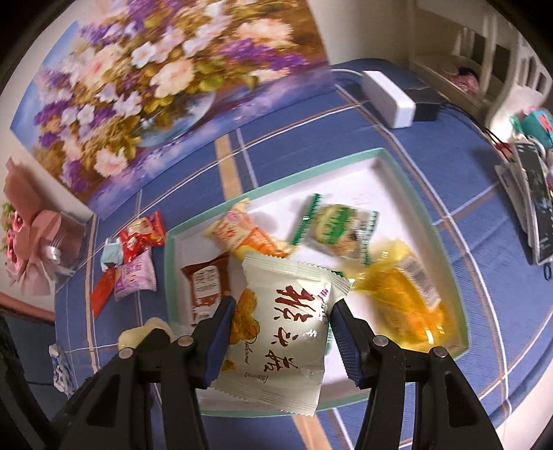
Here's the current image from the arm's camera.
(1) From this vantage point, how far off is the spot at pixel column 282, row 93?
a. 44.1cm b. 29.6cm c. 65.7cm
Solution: b
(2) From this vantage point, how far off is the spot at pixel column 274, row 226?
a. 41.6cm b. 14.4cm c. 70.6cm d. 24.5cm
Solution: d
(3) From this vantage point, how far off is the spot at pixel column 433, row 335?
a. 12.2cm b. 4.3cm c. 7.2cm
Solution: a
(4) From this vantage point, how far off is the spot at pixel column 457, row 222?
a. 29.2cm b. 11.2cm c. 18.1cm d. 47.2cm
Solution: c
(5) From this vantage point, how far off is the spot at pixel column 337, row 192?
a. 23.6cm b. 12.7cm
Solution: a
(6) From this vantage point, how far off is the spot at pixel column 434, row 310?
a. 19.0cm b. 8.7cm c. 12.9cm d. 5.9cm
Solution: c
